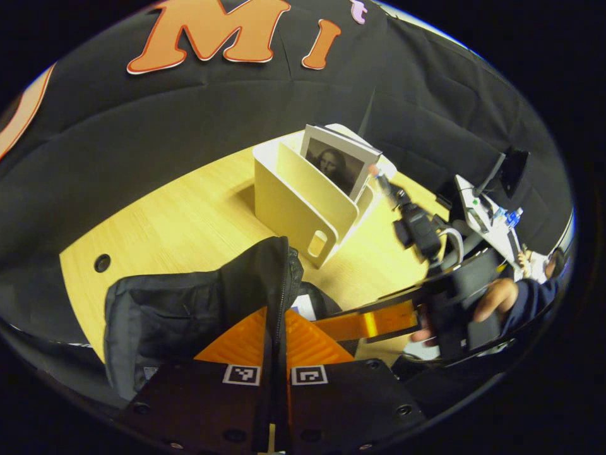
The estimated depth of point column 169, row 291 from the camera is 10.4 inches.
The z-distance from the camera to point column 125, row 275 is 11.3 inches.
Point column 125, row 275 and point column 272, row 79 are 27.0 inches apart.
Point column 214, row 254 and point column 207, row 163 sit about 13.0 inches from each other.
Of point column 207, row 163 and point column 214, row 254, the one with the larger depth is point column 207, row 163.
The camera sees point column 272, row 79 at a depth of 16.9 inches.
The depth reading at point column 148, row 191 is 16.3 inches.
